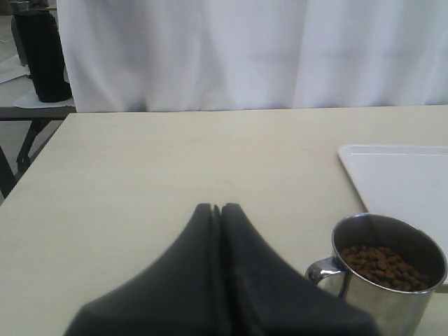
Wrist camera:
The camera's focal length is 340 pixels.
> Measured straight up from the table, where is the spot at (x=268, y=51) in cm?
11
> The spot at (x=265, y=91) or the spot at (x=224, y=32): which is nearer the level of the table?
spot at (x=265, y=91)
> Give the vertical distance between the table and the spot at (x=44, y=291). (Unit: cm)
0
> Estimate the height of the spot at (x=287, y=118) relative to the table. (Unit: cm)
0
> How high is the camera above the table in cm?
27
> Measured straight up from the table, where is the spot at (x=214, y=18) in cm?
17
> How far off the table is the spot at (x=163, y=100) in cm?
2
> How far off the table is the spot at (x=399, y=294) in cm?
7
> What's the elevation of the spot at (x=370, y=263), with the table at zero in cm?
5
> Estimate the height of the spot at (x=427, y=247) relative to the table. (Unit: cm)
7
